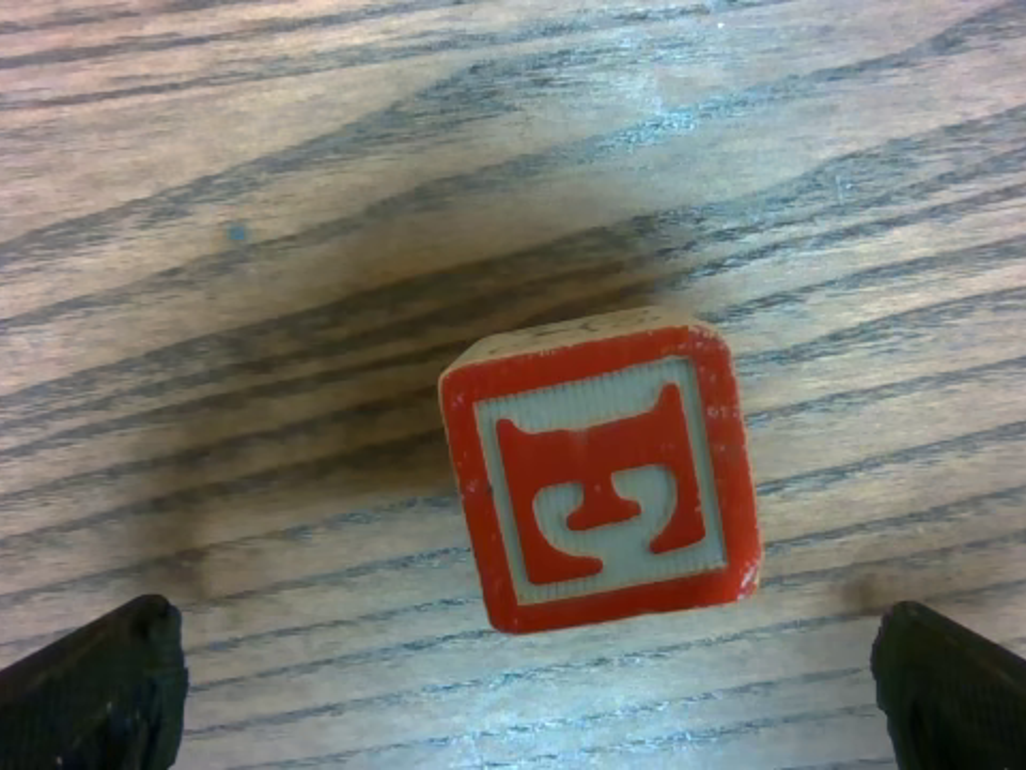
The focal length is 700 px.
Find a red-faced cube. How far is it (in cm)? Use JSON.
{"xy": [591, 409], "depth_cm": 7.0}
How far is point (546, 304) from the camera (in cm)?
9.9
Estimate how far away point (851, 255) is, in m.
0.097
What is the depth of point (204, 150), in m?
0.097
